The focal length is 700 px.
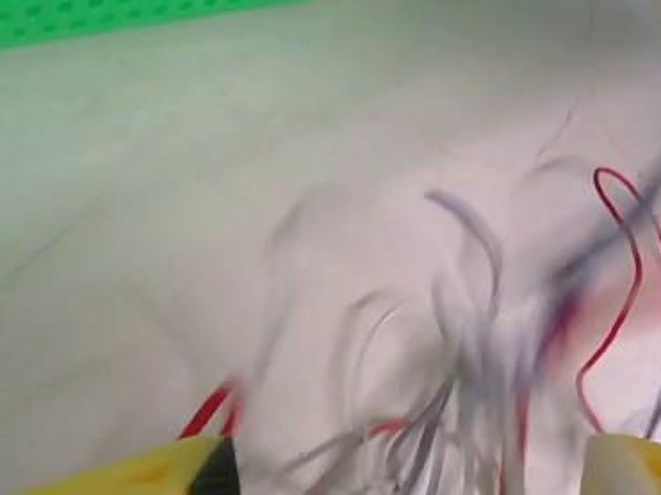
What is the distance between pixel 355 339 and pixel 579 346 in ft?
0.249

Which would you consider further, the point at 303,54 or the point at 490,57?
the point at 490,57

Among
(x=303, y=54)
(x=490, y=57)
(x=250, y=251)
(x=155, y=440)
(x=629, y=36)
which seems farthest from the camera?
(x=629, y=36)

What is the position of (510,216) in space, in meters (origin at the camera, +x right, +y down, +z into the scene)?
(0.060, -0.010, 0.230)

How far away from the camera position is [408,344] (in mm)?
206

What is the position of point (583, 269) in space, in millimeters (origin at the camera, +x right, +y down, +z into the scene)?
(86, 8, 231)

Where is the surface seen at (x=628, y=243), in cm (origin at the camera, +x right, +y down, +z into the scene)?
(10.6, -0.1, 24.0)

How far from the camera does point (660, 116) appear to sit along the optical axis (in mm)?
265

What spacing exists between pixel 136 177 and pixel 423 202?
3.41 inches

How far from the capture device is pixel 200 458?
8.6 cm

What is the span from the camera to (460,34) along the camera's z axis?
0.249 m

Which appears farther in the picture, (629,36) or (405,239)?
(629,36)

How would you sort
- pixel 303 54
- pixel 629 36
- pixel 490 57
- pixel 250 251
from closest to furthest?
pixel 250 251, pixel 303 54, pixel 490 57, pixel 629 36

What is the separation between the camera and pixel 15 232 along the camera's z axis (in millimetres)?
187

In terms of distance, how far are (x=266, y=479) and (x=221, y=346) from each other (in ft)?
0.118

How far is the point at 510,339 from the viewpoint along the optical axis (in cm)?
21.5

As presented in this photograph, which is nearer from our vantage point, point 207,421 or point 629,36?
point 207,421

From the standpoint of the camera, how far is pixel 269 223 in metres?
0.206

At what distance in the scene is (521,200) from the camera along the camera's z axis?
0.766 ft

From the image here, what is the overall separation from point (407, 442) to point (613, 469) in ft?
0.399

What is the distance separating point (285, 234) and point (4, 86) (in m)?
0.087

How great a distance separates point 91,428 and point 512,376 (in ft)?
0.387

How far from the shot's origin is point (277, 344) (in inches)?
7.71
